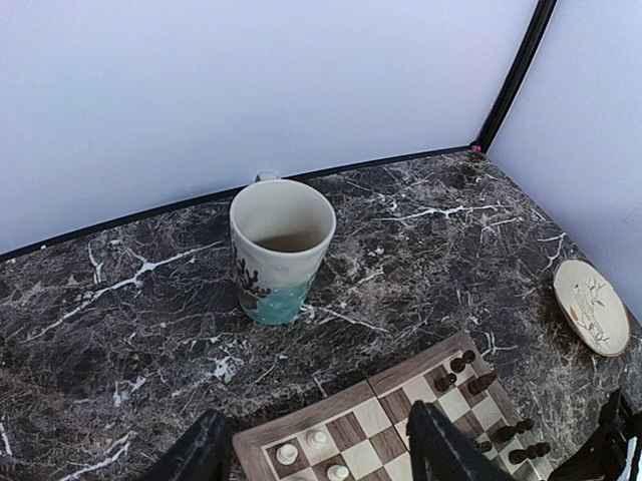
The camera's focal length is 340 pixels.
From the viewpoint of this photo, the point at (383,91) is fifty-four centimetres away.
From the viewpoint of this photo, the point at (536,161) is seventy centimetres away.
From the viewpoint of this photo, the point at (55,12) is twenty-two centimetres away.
